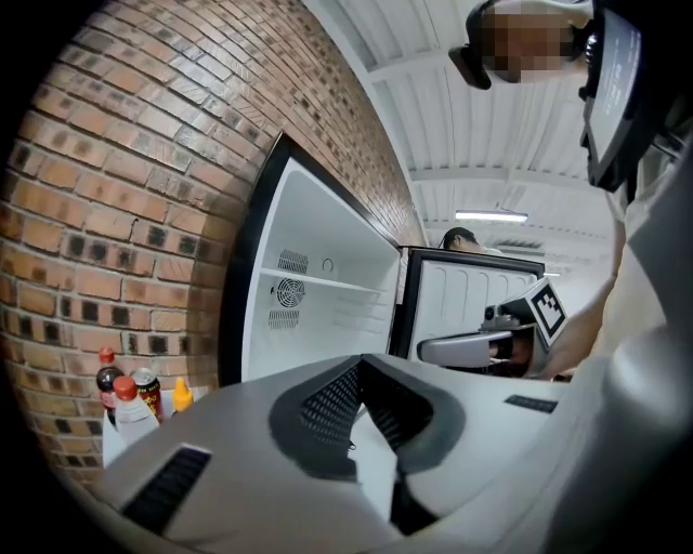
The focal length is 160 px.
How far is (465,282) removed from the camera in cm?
38.0

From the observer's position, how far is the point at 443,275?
1.317 feet

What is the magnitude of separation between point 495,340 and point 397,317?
298 mm

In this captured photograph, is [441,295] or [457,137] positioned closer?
[441,295]

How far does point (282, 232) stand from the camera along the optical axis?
329mm

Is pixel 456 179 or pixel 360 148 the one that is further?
pixel 456 179

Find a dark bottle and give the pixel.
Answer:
(107, 382)

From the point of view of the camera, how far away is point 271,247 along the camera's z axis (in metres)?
0.333

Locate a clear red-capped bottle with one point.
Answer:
(128, 409)

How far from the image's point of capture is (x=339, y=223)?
288 millimetres

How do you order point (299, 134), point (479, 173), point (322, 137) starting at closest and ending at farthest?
1. point (299, 134)
2. point (322, 137)
3. point (479, 173)

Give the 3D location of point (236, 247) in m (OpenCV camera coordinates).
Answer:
(-0.099, -0.019, 0.114)

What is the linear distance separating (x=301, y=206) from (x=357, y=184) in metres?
0.798

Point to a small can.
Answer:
(146,391)

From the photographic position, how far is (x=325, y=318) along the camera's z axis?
50.4cm

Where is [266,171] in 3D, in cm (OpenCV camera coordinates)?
(-8.4, -9.2, 12.6)

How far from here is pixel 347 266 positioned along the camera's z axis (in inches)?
21.03

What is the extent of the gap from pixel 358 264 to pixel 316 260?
133 millimetres

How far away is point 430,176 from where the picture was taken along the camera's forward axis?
1.984 metres

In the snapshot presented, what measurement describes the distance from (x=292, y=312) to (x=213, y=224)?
0.301 m
